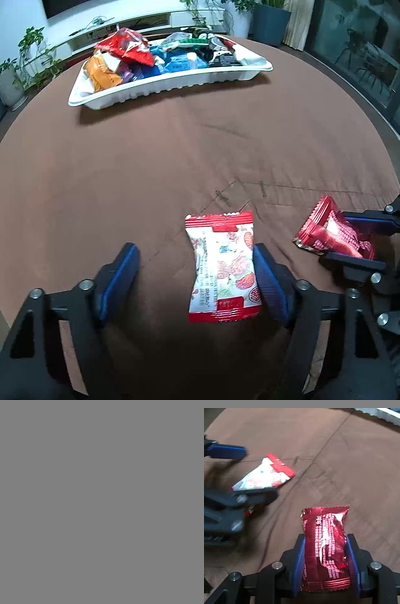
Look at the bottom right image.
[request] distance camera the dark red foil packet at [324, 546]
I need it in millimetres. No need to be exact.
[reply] 100 mm
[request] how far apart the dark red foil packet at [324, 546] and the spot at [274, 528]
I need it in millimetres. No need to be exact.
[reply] 60 mm
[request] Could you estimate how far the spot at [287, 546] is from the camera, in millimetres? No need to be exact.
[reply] 132 mm
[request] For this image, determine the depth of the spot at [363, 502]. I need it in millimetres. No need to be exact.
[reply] 139 mm
